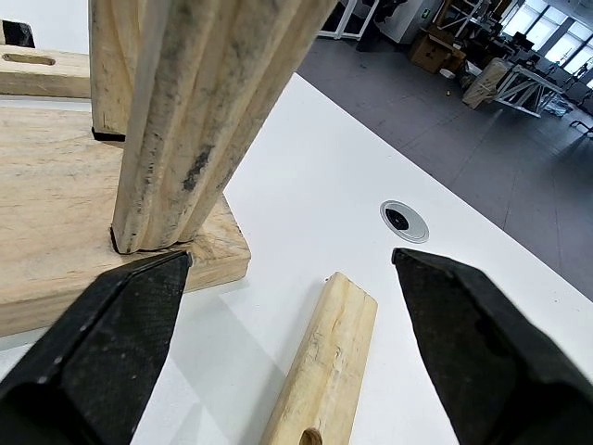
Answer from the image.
### Depth reading at the loose leg at column 325, row 372?
Options: 150 millimetres | 79 millimetres
150 millimetres

### Could you estimate how far the spot at column 295, row 334 is from the camera?
Options: 181 millimetres | 92 millimetres | 47 millimetres
181 millimetres

### How far back from the lens is the spot at column 29, row 73?
Options: 213 millimetres | 399 millimetres | 1396 millimetres | 746 millimetres
213 millimetres

### Which one's nearer, the spot at column 138, row 311 or the spot at column 34, row 157?
Options: the spot at column 138, row 311 | the spot at column 34, row 157
the spot at column 138, row 311

### The loose leg at column 325, row 372 is how far from the spot at column 138, row 311?
Options: 165 millimetres | 111 millimetres
111 millimetres

### What's the z-distance of the spot at column 454, row 273 from the camera?
Options: 65 millimetres | 33 millimetres
65 millimetres

